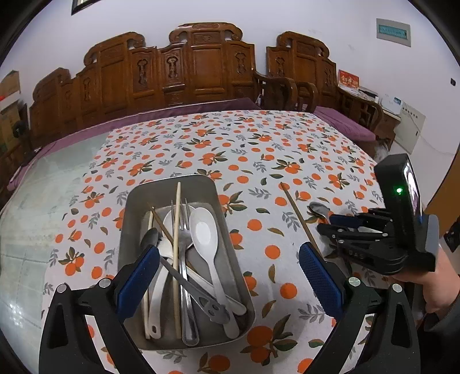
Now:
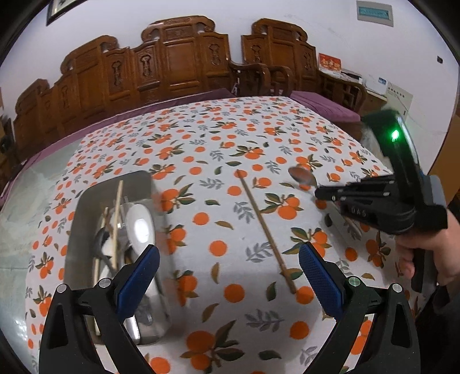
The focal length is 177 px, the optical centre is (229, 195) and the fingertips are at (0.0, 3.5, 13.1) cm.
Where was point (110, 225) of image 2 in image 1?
[164, 225]
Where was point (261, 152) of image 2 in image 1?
[298, 168]
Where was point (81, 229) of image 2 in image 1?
[129, 227]
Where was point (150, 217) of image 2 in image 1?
[215, 221]
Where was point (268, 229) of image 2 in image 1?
[312, 237]
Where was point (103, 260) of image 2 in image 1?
[161, 261]
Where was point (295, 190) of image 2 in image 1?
[330, 204]
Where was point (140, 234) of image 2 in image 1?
[201, 236]
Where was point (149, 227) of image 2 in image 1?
[212, 231]
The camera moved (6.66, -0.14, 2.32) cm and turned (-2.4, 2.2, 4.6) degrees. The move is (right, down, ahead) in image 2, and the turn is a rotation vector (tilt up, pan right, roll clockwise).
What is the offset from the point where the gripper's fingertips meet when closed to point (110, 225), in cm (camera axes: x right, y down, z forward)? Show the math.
Same point in image 1: (164, 225)
Lens distortion: too large to triangulate
Depth by eye ≈ 19.7 cm
Right of the camera ≈ -16.1 cm
Down from the camera ≈ 3.9 cm
From the fingertips = (right, down, depth) − fingertips = (-16.1, 3.9, 19.7) − (0.0, 3.5, 13.1) = (-16.1, 0.4, 6.6) cm
Between the fingers? no
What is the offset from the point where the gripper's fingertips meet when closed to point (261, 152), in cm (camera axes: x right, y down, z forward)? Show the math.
Same point in image 1: (298, 168)
Lens distortion: too large to triangulate
Depth by eye ≈ 33.5 cm
Right of the camera ≈ 6.2 cm
Down from the camera ≈ -8.4 cm
From the fingertips = (right, down, depth) − fingertips = (6.2, -8.4, 33.5) − (0.0, 3.5, 13.1) = (6.2, -11.9, 20.4) cm
Between the fingers? no
